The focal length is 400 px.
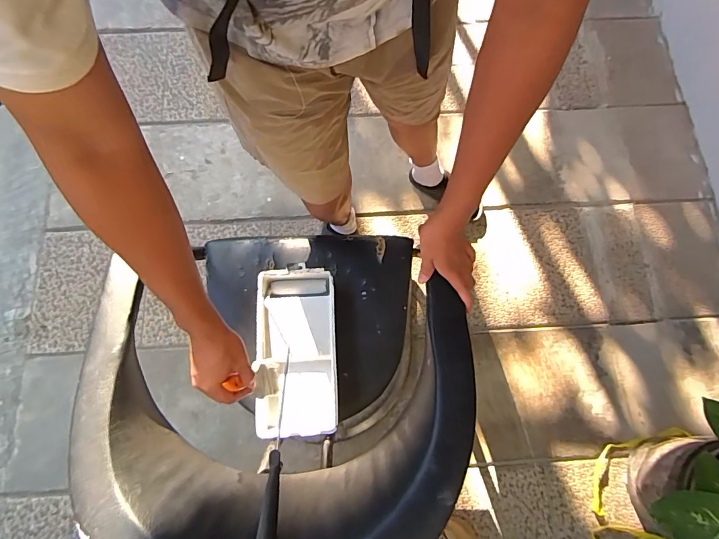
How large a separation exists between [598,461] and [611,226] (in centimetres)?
77.9

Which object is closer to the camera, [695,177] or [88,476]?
[88,476]

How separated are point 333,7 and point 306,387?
66.3 cm

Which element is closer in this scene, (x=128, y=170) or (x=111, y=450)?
(x=128, y=170)

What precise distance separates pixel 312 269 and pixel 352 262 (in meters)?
0.106

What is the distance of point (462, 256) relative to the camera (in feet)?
2.085

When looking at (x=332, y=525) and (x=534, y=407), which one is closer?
(x=332, y=525)

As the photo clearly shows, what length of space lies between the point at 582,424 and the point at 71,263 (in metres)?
1.752

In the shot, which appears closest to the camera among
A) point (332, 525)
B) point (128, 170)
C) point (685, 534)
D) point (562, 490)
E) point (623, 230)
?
point (128, 170)

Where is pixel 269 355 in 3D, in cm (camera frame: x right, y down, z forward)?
(-18.4, 17.6, 82.8)

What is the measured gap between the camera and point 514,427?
48.45 inches

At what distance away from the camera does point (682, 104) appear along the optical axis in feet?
5.038

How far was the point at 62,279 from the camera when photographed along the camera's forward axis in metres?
1.372

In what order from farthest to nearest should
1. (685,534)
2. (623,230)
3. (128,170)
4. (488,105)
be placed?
(623,230)
(685,534)
(488,105)
(128,170)

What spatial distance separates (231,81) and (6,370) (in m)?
1.364

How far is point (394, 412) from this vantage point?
48.40 inches

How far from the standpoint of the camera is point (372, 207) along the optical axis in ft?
4.613

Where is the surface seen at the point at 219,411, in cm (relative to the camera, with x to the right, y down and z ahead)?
(-42.5, 43.2, 123.7)

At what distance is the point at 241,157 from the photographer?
1.502m

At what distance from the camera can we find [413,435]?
56.8cm

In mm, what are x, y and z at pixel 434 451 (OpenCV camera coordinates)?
(99, 240, 528)

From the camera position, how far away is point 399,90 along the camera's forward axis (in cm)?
70.7

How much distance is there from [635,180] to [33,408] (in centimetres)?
219.9
